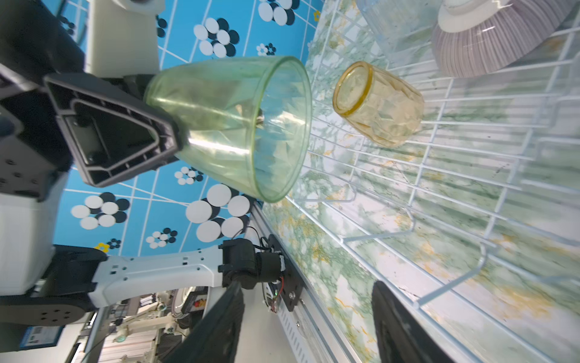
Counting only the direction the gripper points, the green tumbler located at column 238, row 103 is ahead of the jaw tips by 1.7 inches.
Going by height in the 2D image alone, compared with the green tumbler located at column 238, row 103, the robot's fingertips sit lower.
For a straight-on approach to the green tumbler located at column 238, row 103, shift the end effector 1.3 inches left and 2.9 inches up.
